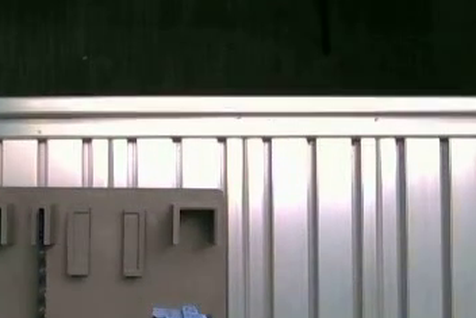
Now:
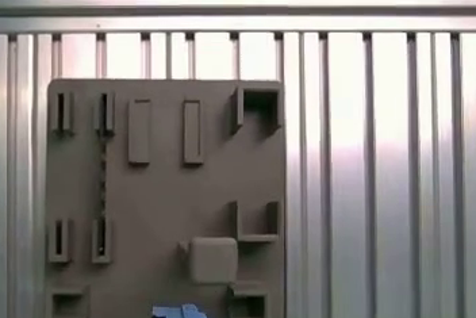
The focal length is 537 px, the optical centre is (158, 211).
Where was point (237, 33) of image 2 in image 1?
[179, 138]
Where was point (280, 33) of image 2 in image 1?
[223, 138]
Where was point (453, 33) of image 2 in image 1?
[398, 138]
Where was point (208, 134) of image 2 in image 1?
[148, 246]
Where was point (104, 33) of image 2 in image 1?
[46, 139]
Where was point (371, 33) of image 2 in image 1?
[315, 138]
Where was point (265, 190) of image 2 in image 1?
[206, 299]
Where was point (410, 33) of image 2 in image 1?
[355, 138]
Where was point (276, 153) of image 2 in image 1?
[217, 266]
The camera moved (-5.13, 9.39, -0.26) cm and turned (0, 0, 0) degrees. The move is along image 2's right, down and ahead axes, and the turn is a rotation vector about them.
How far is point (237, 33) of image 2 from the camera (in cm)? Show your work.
Match in image 1: (179, 138)
Lens distortion: small
Without the rotation = (179, 138) rotated by (0, 0, 0) degrees = (179, 138)
Parallax in y = 138 - 33 = 105 px
Pixels from centre = 138 - 211 = -73 px
Depth = (focal length × move down - pixels from centre × move ahead) / parallax = (537 × 9.39 - (-73) × (-0.26)) / 105 = (5042.43 - 18.98) / 105 = 5023.45 / 105 = 47.8 cm
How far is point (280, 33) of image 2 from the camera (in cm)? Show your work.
Match in image 1: (223, 138)
Lens distortion: small
Without the rotation = (223, 138) rotated by (0, 0, 0) degrees = (223, 138)
Parallax in y = 138 - 33 = 105 px
Pixels from centre = 138 - 211 = -73 px
Depth = (focal length × move down - pixels from centre × move ahead) / parallax = (537 × 9.39 - (-73) × (-0.26)) / 105 = (5042.43 - 18.98) / 105 = 5023.45 / 105 = 47.8 cm
